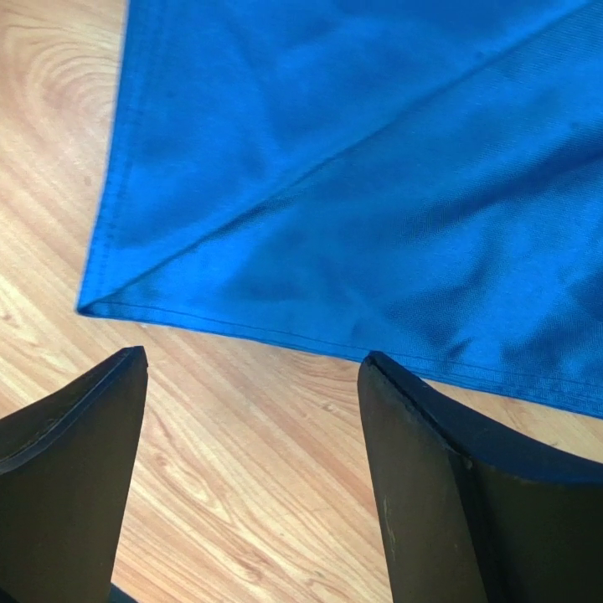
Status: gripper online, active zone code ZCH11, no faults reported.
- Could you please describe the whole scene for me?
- A piece of blue fabric with stitched hems lies on a light surface with a wood-grain pattern, and a crease or fold line runs diagonally from its corner. Two dark gripper fingers reach in from the bottom of the view, close to the fabric's lower edge.
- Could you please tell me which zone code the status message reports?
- ZCH11
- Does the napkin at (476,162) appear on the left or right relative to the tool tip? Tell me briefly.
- It's right for the napkin at (476,162).
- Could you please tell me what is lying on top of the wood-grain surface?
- A piece of blue fabric is lying on the wood-grain surface.
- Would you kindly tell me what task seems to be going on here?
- It looks like the gripper is being used to handle or fold a piece of cloth.
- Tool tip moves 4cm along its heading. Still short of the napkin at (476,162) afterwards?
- yep
